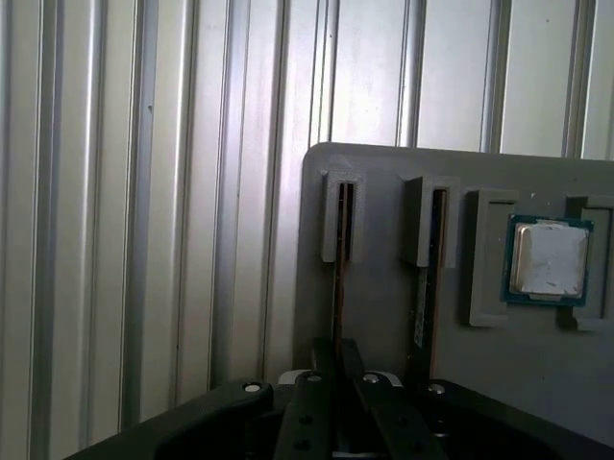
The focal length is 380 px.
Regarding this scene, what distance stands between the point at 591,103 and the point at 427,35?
83 millimetres

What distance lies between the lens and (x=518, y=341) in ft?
0.558

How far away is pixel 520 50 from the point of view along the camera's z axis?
17.2 cm

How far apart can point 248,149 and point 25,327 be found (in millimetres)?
128

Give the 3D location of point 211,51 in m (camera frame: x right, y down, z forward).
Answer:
(-0.042, -0.079, 0.167)

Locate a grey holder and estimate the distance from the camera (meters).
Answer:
(383, 315), 0.167 meters

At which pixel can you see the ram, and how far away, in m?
(338, 286), 0.157 m

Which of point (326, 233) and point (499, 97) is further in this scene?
point (499, 97)

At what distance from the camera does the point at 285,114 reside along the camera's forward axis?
0.554 feet

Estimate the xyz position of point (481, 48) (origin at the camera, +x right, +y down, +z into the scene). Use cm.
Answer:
(8.0, -8.3, 17.2)

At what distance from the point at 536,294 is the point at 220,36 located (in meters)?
0.176

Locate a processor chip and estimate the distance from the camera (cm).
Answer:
(549,257), 15.6 cm

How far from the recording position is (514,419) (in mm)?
88

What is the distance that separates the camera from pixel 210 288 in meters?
0.170

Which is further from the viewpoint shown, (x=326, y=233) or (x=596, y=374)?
(x=596, y=374)

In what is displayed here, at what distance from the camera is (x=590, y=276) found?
0.161 meters

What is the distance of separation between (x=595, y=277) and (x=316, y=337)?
0.402ft

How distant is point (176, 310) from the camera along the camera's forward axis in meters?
0.170

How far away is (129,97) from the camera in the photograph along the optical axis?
166mm

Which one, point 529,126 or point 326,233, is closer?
point 326,233
